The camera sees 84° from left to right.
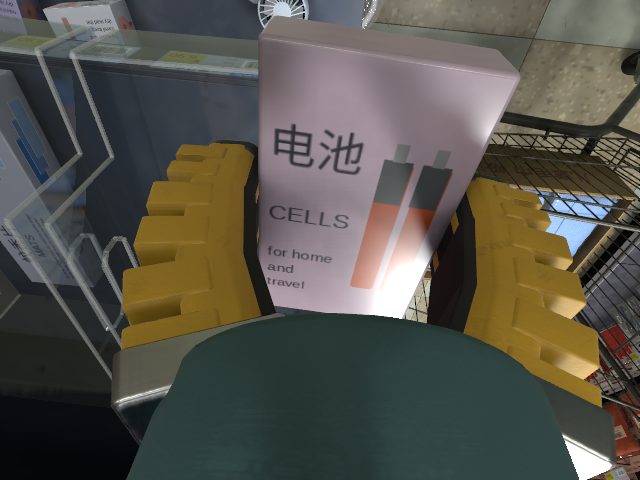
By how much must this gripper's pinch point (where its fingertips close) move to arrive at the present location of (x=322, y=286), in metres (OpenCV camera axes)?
(-0.009, 0.026, 0.018)

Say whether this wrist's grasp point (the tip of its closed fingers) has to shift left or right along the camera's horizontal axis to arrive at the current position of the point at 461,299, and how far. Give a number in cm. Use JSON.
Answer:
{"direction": "right", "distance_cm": 2.0}

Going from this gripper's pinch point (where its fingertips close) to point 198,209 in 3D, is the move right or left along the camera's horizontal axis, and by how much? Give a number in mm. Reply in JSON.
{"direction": "left", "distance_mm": 39}

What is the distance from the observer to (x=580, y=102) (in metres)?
1.118

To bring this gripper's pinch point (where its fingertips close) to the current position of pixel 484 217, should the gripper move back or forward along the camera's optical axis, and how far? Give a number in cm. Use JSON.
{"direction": "back", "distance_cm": 2.1}

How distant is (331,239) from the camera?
118 millimetres

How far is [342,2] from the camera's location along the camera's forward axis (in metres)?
0.556

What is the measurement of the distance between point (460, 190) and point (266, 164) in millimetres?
55

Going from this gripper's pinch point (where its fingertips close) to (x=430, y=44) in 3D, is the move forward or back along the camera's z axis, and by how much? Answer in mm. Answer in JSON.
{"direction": "back", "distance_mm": 29}

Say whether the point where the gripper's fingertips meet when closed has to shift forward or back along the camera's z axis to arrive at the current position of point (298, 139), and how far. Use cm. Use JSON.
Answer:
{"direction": "back", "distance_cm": 2.3}

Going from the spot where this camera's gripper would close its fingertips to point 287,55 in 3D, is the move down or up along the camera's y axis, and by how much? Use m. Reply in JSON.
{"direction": "up", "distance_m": 0.033}

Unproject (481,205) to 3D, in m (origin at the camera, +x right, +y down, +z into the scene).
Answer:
(0.046, -0.010, 0.101)

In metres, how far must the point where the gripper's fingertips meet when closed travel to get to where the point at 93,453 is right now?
0.471

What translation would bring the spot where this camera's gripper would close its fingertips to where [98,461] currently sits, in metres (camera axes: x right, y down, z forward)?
(-0.261, 0.259, 0.286)

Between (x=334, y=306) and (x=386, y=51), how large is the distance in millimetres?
94

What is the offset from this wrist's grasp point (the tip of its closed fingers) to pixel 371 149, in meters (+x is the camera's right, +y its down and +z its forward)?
(0.003, -0.015, -0.023)

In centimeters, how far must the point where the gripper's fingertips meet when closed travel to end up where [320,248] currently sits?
1.6

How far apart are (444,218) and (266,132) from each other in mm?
58

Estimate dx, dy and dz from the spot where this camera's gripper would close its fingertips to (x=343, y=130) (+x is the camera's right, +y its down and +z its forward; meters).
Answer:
(-0.004, -0.019, -0.026)

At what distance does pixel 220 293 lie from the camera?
6.8 cm
